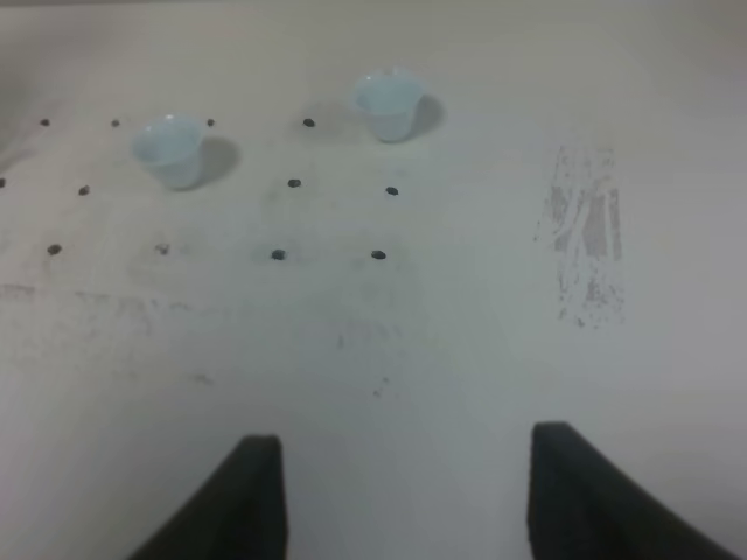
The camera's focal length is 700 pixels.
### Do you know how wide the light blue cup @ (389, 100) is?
0.052 m

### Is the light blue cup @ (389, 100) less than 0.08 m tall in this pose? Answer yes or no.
yes

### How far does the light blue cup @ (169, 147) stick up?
It stands 0.046 m high.

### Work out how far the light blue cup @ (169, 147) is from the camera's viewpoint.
0.539 m from the camera.

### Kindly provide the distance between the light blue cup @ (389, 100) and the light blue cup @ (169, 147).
That's roughly 0.173 m.

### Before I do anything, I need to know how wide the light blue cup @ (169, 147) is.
Somewhere near 0.052 m.

